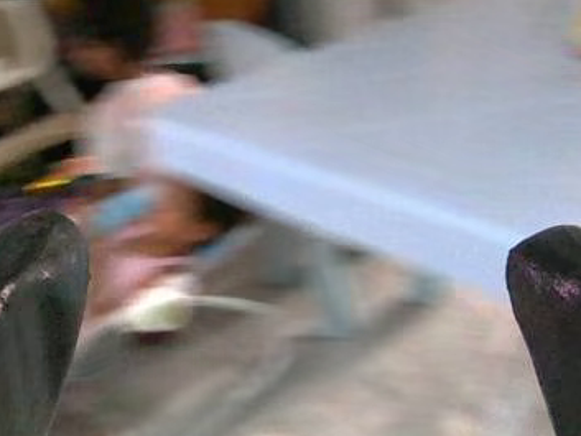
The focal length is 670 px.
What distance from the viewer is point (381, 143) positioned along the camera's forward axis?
0.454 m

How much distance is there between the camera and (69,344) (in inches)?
3.65

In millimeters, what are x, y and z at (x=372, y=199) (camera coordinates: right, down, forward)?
(48, -11, 400)

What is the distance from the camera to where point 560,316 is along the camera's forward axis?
91mm

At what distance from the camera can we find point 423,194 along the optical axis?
0.385m

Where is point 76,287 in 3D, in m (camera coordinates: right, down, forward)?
(-0.031, 0.010, 0.094)

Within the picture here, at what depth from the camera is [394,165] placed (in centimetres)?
42.3

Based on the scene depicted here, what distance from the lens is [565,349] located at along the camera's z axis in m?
0.090

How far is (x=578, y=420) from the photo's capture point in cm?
8.7

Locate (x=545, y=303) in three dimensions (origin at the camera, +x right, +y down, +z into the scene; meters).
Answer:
(0.035, 0.012, 0.095)

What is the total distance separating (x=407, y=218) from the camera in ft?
1.262

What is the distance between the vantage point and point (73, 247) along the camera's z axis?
9.3 cm
